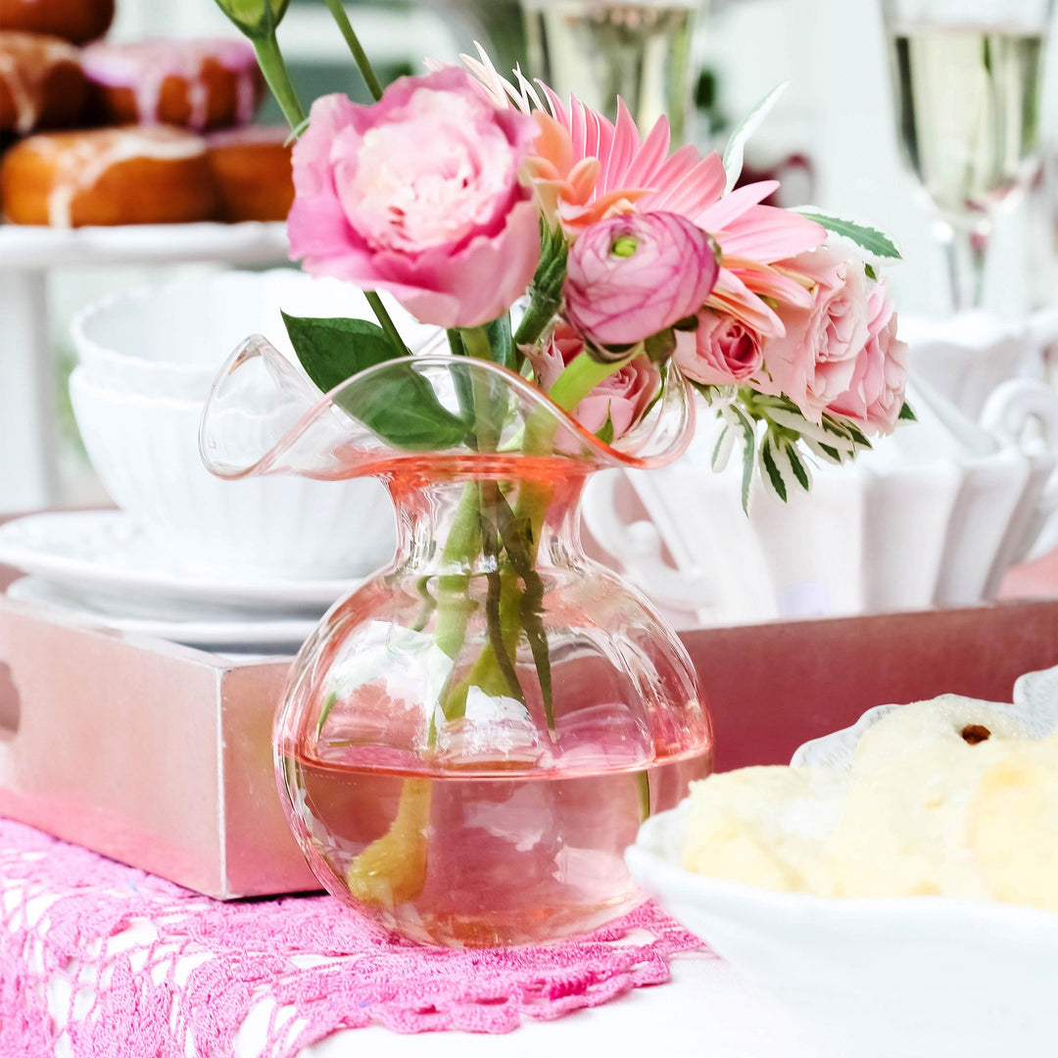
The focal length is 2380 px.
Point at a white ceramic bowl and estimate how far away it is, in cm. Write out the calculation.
Location: (207, 326)
Edge pixels: (76, 348), (435, 329)
Apparent span = √((435 - 76)² + (348 - 329)²) = 360 px
Physical span ≈ 12.4 cm
Distance from the camera = focal length · physical span / apparent span = 2380 · 12.4 / 360 = 82.0 cm
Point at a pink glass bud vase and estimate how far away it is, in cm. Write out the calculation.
Location: (472, 655)
Edge pixels: (400, 362), (540, 938)
Apparent span = √((540 - 400)² + (938 - 362)²) = 593 px
Physical span ≈ 14.2 cm
Distance from the camera = focal length · physical span / apparent span = 2380 · 14.2 / 593 = 57.0 cm
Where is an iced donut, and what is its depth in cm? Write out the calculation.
Location: (174, 82)
Edge pixels: (88, 78), (264, 84)
Apparent span = √((264 - 88)² + (84 - 78)²) = 176 px
Physical span ≈ 9.1 cm
Distance from the camera = focal length · physical span / apparent span = 2380 · 9.1 / 176 = 123.1 cm
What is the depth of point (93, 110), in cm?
125.7
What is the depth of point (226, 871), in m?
0.618
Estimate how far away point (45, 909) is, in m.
0.634
